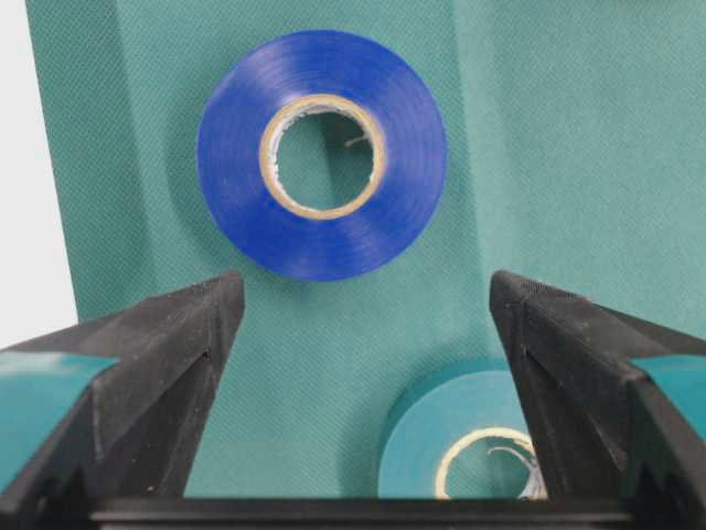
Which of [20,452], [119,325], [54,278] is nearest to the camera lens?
[20,452]

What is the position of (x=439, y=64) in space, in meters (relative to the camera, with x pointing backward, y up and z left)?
(-0.224, 0.062, -0.031)

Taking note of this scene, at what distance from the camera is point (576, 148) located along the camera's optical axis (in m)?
0.226

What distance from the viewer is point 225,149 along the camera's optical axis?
0.208 meters

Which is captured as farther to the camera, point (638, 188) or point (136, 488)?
point (638, 188)

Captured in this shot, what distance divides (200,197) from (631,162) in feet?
0.457

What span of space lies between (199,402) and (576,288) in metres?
0.138

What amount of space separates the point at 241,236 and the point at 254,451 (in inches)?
2.86

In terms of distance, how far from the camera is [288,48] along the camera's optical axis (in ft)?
0.675

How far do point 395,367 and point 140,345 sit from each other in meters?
0.128

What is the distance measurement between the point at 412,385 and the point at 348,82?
9.9 centimetres

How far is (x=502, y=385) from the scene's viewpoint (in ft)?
0.701

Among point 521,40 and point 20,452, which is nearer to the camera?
point 20,452

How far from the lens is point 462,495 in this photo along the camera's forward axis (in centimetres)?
23.0

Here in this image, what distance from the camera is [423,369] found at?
23.0cm

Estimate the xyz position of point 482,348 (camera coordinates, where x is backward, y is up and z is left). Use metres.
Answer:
(-0.230, -0.029, -0.046)

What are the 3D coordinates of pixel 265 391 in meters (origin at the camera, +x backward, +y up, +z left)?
(-0.229, -0.043, 0.025)

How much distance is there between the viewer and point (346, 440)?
0.231 meters

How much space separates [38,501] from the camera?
8.6cm

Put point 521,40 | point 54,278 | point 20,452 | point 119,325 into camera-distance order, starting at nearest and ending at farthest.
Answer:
1. point 20,452
2. point 119,325
3. point 54,278
4. point 521,40

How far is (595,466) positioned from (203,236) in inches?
5.63

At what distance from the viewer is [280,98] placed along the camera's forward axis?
8.16 inches

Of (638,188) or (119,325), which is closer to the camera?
(119,325)
